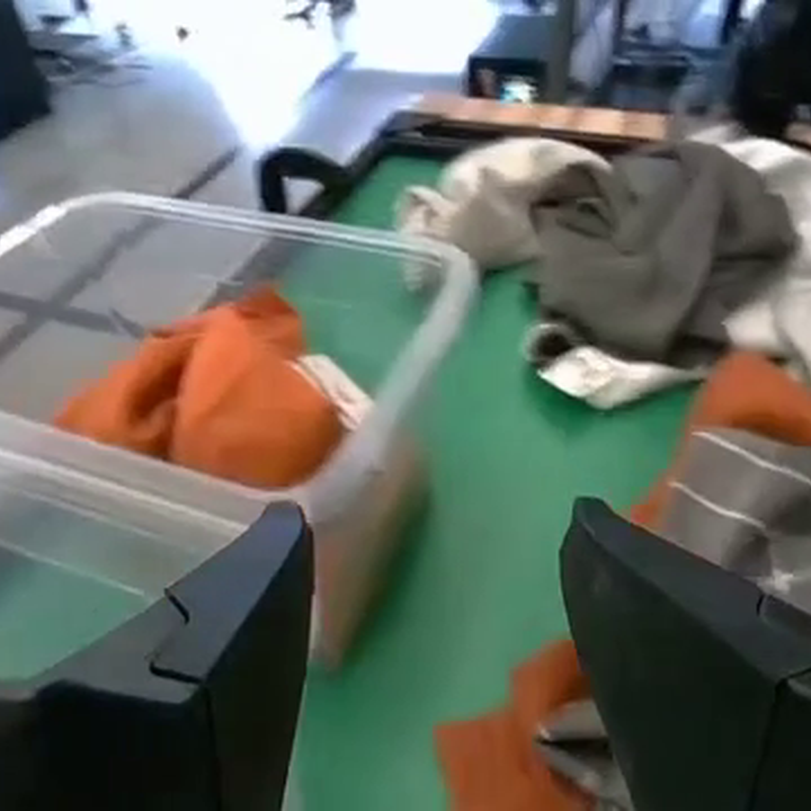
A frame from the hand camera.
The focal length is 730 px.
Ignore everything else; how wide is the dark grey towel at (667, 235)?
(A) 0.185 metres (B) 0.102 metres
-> (A) 0.185 metres
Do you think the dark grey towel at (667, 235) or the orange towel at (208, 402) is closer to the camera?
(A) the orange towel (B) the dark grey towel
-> (A) the orange towel
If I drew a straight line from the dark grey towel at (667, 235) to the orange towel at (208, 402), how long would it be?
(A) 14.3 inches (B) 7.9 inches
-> (A) 14.3 inches
